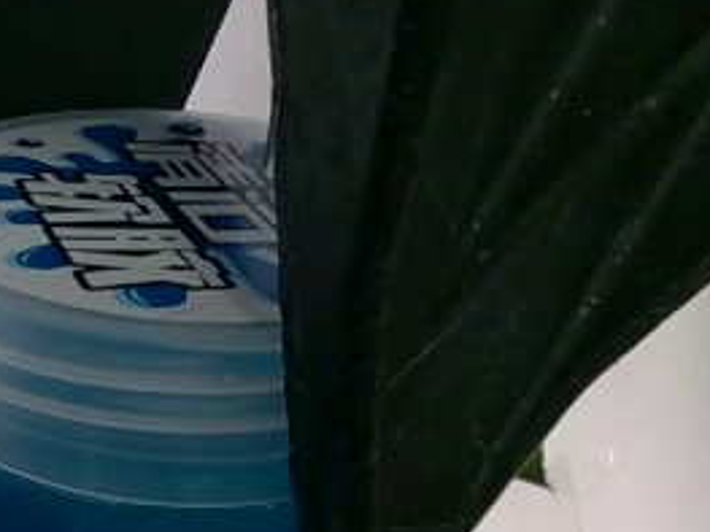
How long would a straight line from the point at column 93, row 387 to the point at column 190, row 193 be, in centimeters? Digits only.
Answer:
3.1
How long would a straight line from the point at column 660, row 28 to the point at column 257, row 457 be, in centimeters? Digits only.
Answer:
4.8
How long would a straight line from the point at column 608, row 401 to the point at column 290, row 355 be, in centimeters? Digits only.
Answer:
58.3
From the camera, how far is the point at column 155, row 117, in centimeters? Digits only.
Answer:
13.9
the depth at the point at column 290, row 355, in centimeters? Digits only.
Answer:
9.1
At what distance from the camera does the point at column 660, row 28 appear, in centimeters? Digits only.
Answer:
8.7
